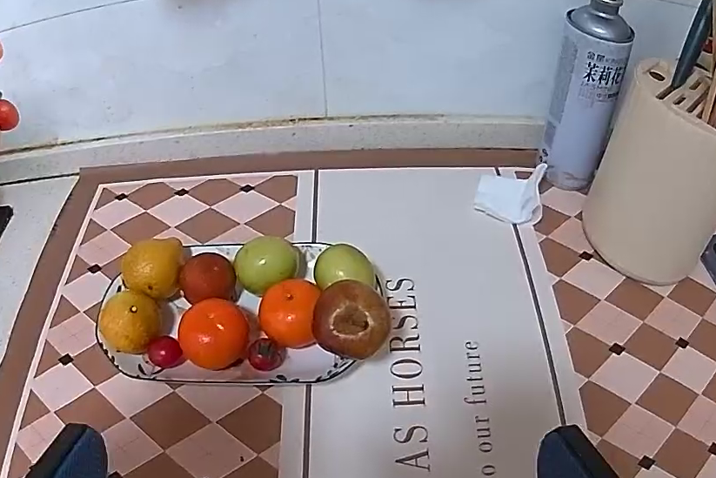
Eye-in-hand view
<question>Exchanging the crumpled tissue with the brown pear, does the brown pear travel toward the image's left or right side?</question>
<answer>right</answer>
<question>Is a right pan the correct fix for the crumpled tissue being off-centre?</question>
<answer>yes</answer>
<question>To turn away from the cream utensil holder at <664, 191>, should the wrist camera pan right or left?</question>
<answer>left</answer>
